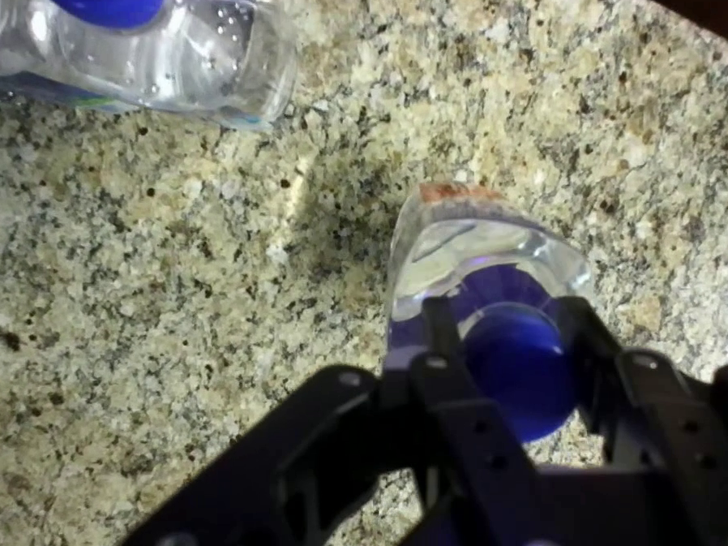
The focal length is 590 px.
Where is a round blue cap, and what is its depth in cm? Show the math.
Location: (516, 360)
Endpoints: (484, 316), (566, 419)
Span in pixels = sqrt((566 - 484)**2 + (419 - 316)**2) = 132 px
Real span ~ 3.4 cm
Distance = focal length * real span / span in pixels = 590 * 3.4 / 132 = 15.2 cm
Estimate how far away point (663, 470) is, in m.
0.090
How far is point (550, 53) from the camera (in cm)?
33.1
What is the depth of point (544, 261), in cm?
19.3
